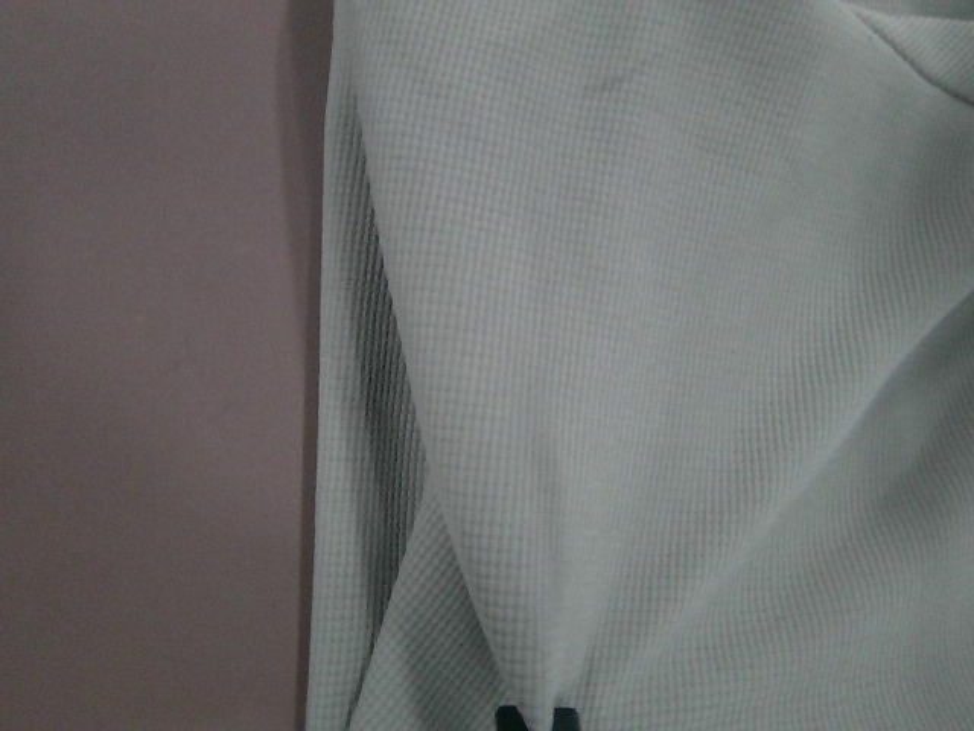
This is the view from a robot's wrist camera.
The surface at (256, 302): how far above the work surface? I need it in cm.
Its height is 0.0 cm.

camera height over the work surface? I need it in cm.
The camera is at 17.9 cm.

